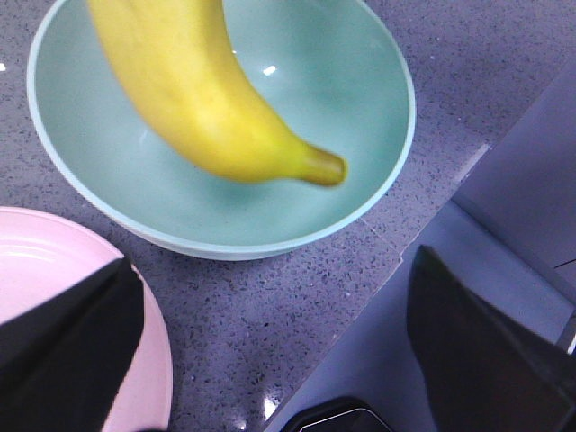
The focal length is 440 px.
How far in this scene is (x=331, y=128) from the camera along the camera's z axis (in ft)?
0.95

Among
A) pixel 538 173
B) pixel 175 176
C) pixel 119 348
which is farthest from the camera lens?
pixel 538 173

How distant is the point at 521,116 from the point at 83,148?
340mm

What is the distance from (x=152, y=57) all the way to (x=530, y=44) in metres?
0.40

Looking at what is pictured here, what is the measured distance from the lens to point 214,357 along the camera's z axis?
0.25 metres

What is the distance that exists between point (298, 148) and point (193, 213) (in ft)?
0.37

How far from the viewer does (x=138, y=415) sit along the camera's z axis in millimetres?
218

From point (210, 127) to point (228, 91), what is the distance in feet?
0.04

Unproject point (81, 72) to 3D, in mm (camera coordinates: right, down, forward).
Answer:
(-113, -67, 242)

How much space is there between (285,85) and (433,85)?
138 millimetres

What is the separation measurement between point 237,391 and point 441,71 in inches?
11.82

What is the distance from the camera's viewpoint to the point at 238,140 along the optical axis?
0.15 m

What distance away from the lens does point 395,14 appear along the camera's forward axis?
0.40 m

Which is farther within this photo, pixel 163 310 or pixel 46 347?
pixel 163 310

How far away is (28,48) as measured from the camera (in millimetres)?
315

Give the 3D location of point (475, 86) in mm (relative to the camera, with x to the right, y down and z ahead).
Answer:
(160, -94, 382)

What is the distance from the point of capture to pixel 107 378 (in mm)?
93

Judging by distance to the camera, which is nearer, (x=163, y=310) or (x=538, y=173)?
(x=163, y=310)

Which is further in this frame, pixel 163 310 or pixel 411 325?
pixel 163 310

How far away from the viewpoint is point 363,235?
0.30 m

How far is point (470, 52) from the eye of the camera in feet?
1.31

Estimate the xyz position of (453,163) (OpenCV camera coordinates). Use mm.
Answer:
(127, -25, 343)

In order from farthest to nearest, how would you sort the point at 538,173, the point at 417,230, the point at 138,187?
the point at 538,173 > the point at 417,230 > the point at 138,187
